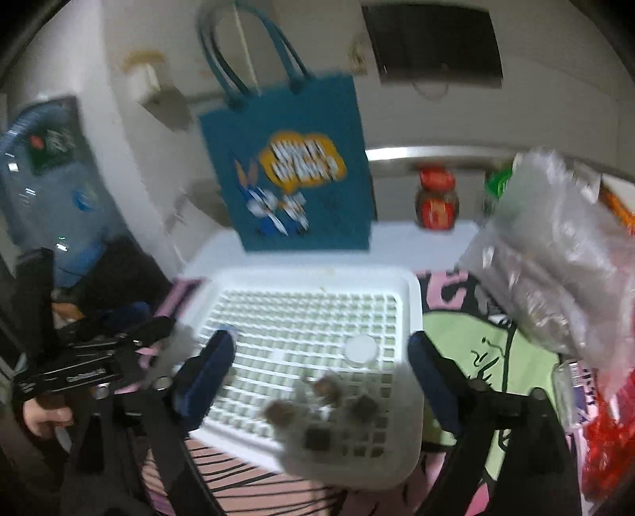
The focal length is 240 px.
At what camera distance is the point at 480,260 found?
0.890 ft

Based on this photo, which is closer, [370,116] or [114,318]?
[114,318]

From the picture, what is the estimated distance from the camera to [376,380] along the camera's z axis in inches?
8.81

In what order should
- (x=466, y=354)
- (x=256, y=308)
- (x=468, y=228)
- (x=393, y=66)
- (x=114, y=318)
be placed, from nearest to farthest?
(x=114, y=318) → (x=466, y=354) → (x=256, y=308) → (x=468, y=228) → (x=393, y=66)

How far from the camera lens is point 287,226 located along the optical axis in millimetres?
440

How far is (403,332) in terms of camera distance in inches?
10.28

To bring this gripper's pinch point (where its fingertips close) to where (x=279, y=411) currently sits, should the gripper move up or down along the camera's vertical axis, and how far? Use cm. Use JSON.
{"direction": "down", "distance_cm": 10.1}

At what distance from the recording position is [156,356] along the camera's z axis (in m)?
0.31

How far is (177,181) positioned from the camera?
488 millimetres

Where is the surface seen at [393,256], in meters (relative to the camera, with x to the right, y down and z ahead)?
(0.121, -0.016, 0.388)

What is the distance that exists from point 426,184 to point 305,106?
0.774 ft

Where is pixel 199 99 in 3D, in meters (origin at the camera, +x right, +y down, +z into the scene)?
(-0.337, -0.470, 0.507)

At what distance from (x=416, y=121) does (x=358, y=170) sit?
1199 millimetres

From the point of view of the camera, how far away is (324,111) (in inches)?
11.85

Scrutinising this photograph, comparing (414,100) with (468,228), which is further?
(414,100)

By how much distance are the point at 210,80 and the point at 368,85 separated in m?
0.95

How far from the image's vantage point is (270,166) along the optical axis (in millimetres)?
379

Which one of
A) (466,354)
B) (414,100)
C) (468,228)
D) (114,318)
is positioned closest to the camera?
(114,318)

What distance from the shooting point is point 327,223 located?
41.4 cm

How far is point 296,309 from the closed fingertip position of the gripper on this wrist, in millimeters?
197

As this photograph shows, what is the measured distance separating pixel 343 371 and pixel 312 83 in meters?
0.37

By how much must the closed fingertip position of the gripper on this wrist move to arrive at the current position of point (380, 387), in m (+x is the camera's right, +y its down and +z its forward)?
(0.059, 0.085, 0.087)

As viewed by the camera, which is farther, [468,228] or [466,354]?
[468,228]

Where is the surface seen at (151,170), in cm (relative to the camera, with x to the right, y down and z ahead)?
(-36.5, -20.8, 40.8)

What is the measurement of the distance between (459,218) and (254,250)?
0.42 meters

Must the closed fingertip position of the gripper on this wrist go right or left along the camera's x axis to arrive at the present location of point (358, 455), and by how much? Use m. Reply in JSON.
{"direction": "right", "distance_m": 0.034}

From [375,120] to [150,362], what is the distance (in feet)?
4.92
